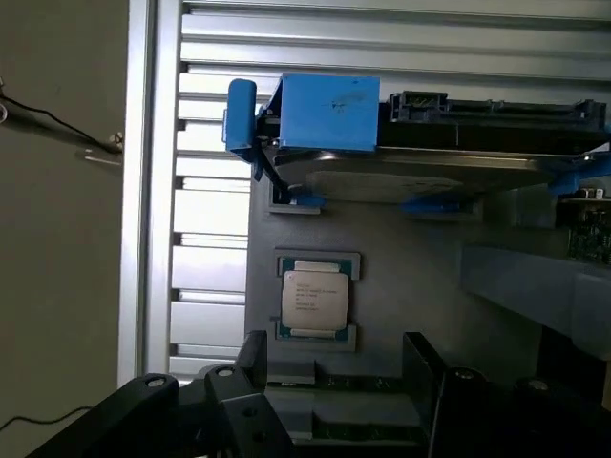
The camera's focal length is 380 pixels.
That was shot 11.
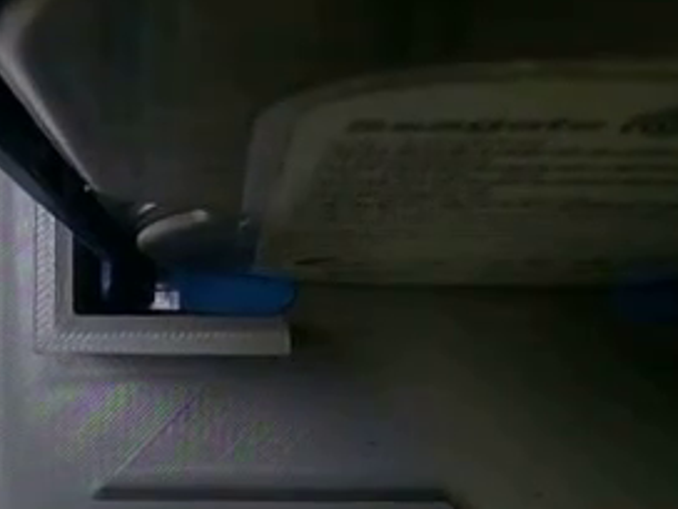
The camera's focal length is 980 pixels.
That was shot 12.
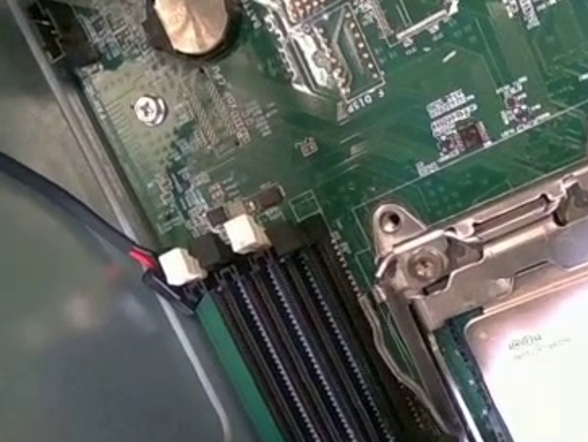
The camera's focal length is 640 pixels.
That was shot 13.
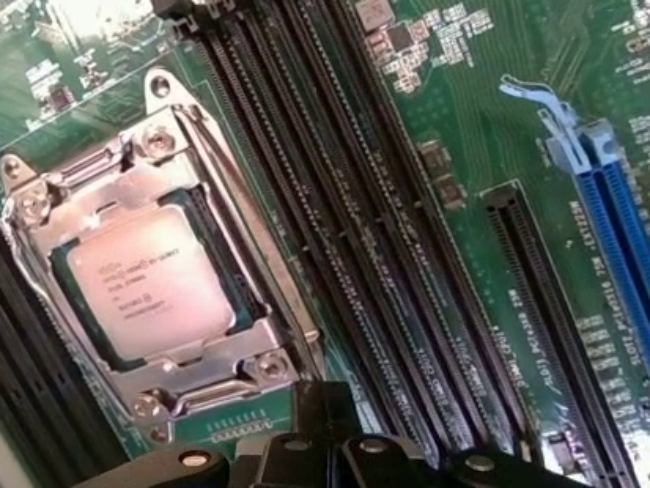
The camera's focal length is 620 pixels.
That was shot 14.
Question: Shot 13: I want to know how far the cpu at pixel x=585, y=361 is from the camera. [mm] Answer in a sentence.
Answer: The range from the camera to the cpu at pixel x=585, y=361 is 138 millimeters.

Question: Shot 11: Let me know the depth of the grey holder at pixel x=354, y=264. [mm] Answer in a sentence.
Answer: From the look of it, the grey holder at pixel x=354, y=264 is 240 millimeters from the camera.

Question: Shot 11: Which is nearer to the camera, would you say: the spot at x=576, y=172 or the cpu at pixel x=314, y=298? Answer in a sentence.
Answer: For the spot at x=576, y=172 versus the cpu at pixel x=314, y=298, closer to the camera is the spot at x=576, y=172.

